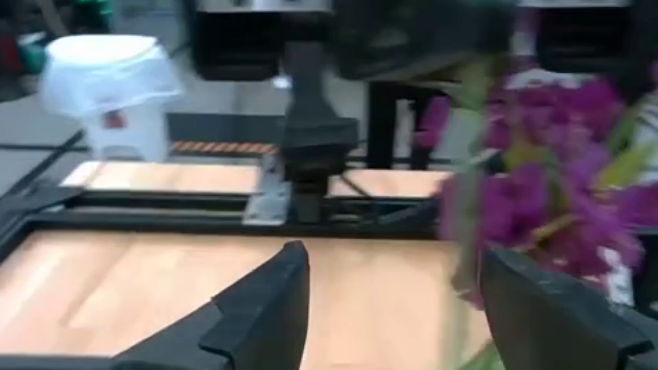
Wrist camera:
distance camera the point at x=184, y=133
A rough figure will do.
2.7 m
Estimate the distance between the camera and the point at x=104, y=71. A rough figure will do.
2.0 m
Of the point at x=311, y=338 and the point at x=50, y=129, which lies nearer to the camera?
the point at x=311, y=338
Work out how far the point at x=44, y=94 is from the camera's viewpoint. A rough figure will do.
2.2 m
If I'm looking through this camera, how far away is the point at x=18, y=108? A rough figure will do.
3.1 m
